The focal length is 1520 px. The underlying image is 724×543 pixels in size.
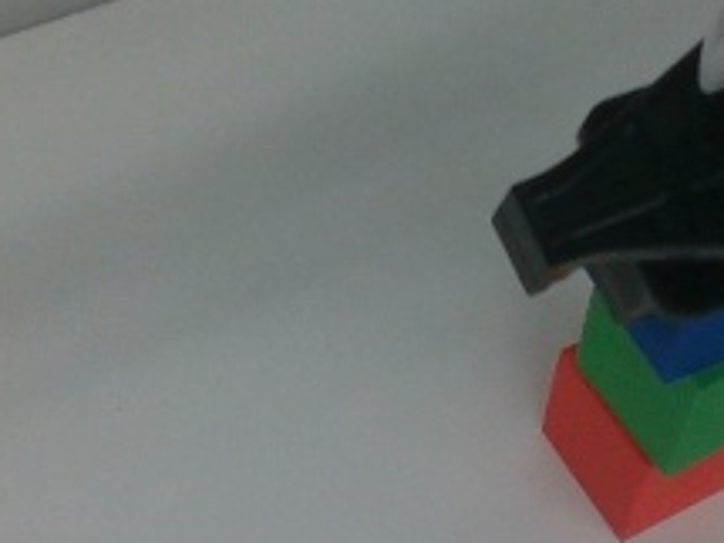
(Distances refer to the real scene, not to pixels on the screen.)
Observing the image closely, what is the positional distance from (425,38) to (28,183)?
0.560 ft

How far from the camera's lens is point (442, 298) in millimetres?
548

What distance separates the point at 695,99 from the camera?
34.5cm

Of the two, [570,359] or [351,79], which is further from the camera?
[351,79]

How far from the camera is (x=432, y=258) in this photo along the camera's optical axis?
560 mm

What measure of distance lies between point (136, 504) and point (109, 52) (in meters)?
0.21

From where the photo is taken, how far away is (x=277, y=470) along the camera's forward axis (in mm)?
502

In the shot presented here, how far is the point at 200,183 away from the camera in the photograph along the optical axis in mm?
583

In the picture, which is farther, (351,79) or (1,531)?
(351,79)

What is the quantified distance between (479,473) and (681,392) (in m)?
0.10

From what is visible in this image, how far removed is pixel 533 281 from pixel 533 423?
172 mm

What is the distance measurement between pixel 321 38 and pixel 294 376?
6.62 inches

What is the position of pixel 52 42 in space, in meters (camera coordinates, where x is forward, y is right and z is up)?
(0.623, -0.122, 0.091)

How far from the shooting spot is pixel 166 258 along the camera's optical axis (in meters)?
0.56

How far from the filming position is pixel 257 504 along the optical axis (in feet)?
1.62

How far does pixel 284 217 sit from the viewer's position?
572 mm

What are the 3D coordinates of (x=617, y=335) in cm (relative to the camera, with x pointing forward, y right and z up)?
(44.0, 7.5, -1.9)

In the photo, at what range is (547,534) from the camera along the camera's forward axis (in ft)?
1.60

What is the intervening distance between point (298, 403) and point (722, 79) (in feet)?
0.74

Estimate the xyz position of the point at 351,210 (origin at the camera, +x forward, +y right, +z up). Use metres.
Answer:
(0.574, -0.004, 0.023)
